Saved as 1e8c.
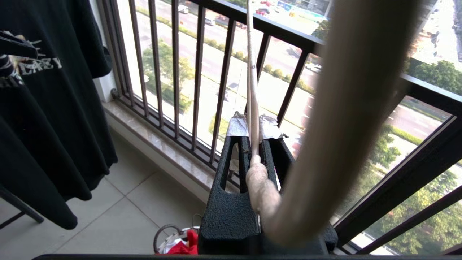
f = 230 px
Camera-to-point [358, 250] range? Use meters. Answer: The distance between the lens and point [358, 250] is 0.952 meters.
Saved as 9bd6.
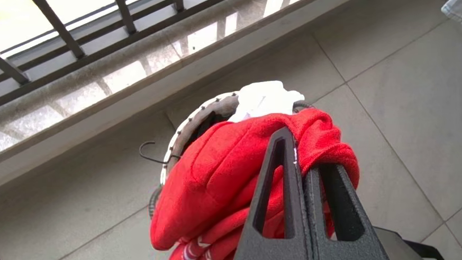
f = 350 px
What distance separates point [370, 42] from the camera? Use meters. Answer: Measured from the camera, point [370, 42] is 1.282 meters away.
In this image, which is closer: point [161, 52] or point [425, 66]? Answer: Between point [161, 52] and point [425, 66], the one that comes first in depth is point [161, 52].
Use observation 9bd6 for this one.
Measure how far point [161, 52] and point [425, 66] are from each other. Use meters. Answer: The distance of point [161, 52] from point [425, 66] is about 1.013 meters.
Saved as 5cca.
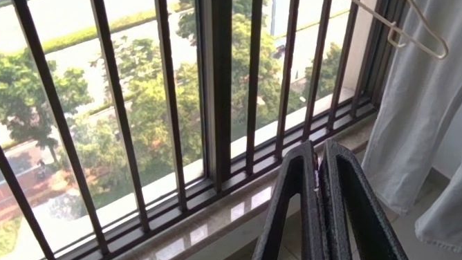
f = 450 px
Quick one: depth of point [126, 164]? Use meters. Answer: Along the camera's viewing axis, point [126, 164] is 1.205 meters out.
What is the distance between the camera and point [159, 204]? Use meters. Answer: The distance between the lens and point [159, 204] is 1.385 meters.
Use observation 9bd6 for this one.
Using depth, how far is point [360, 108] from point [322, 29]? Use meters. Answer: Between point [360, 108] and point [322, 29], the distance is 0.327 meters.
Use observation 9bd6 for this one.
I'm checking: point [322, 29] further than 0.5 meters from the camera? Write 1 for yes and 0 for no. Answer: 1
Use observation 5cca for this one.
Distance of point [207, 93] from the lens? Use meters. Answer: The picture puts point [207, 93] at a depth of 1.236 meters.
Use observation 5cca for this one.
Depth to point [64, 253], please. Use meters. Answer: From the lens, point [64, 253] is about 1.261 meters away.
